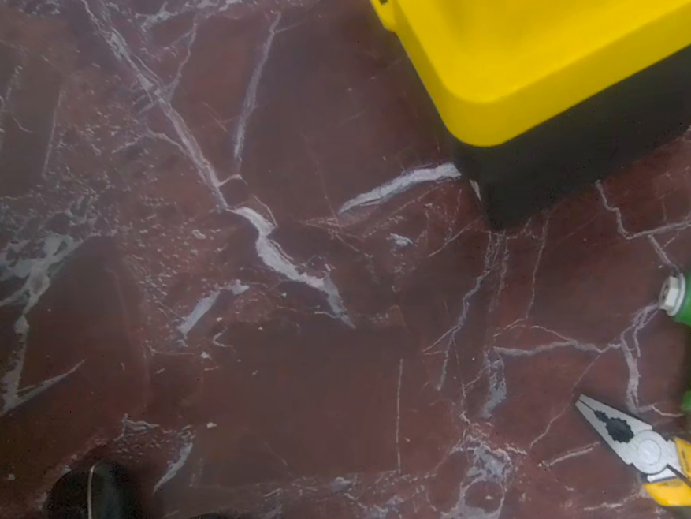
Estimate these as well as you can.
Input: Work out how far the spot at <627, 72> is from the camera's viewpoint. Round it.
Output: ~19 cm
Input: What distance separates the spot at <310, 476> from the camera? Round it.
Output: ~31 cm
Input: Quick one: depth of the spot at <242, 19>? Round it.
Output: ~43 cm
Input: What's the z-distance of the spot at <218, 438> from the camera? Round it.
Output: ~34 cm
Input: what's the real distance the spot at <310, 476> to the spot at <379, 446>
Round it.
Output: ~4 cm
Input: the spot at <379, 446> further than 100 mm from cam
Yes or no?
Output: Yes
